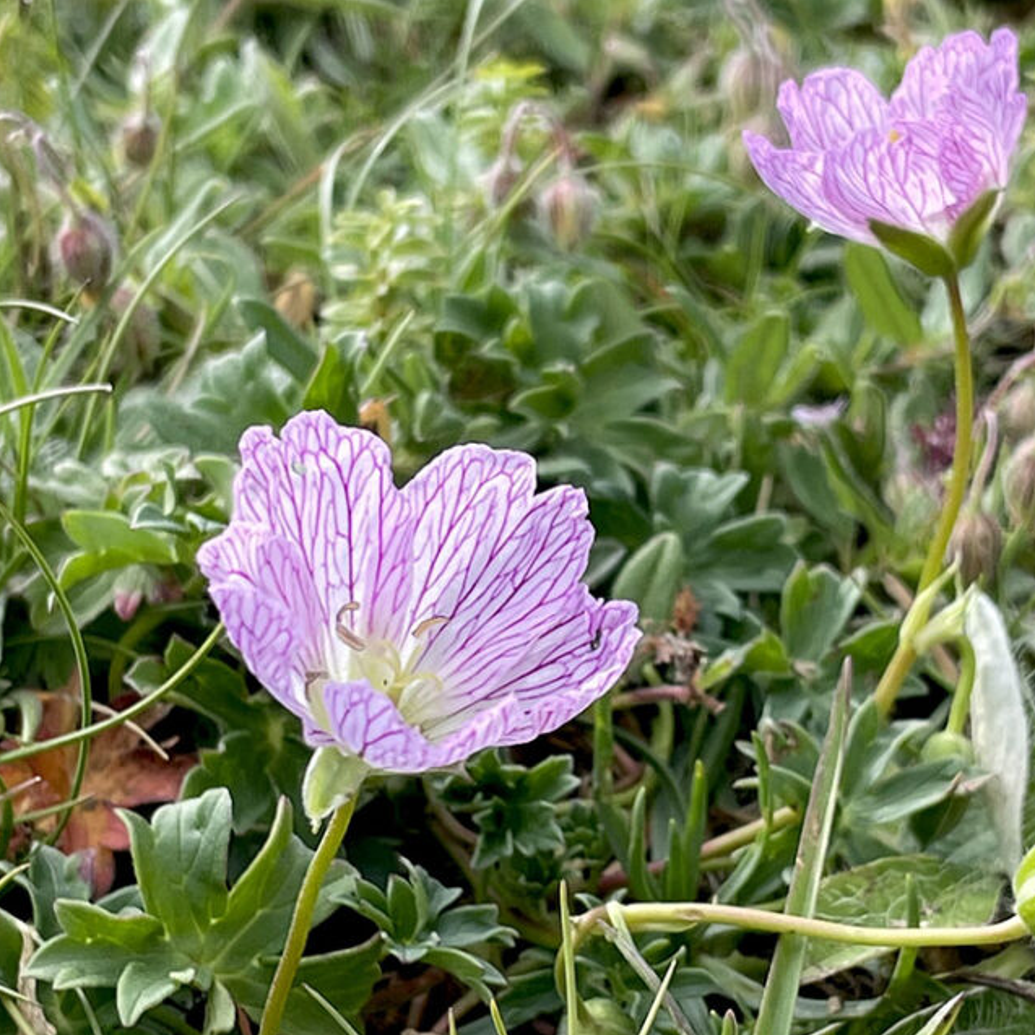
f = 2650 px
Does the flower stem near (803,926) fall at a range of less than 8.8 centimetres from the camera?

no

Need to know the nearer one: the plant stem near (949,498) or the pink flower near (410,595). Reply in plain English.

Of the plant stem near (949,498) and the pink flower near (410,595), the camera is closer to the pink flower.

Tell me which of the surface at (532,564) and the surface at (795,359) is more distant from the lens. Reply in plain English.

Out of the surface at (532,564) and the surface at (795,359), the one further from the camera is the surface at (795,359).

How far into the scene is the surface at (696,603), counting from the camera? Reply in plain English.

From the lens, the surface at (696,603) is about 23.3 centimetres away.

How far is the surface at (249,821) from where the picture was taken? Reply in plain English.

Along the camera's viewing axis, the surface at (249,821) is 20.8 centimetres out.

